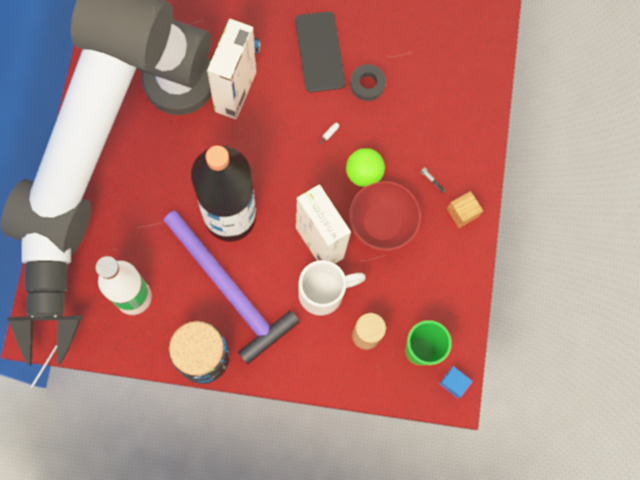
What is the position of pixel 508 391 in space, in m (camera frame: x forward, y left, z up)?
(2.125, -0.444, -0.357)

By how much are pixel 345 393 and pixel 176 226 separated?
394mm

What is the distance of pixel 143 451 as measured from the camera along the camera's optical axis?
2060 mm

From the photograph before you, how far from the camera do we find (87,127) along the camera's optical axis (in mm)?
1270

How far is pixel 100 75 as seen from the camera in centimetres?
121.7

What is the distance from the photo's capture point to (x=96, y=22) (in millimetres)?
1165

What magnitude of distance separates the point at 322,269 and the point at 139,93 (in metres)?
0.46

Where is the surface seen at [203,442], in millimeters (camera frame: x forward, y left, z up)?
(2070, 268, -465)

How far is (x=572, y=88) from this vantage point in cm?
232.1

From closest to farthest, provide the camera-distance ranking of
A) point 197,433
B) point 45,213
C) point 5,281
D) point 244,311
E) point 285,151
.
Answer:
point 45,213 < point 244,311 < point 285,151 < point 5,281 < point 197,433

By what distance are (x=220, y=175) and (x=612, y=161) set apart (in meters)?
1.34

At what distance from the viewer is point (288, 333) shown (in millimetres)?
1496

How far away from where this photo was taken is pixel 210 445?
2069 mm

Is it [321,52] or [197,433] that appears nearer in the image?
[321,52]

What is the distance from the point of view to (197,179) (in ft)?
4.25

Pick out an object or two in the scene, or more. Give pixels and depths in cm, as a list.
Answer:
- bowl [385, 215]: 154.8 cm
- block [455, 382]: 145.7 cm

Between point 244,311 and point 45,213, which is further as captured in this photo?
point 244,311

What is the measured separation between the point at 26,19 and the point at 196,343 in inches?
27.08
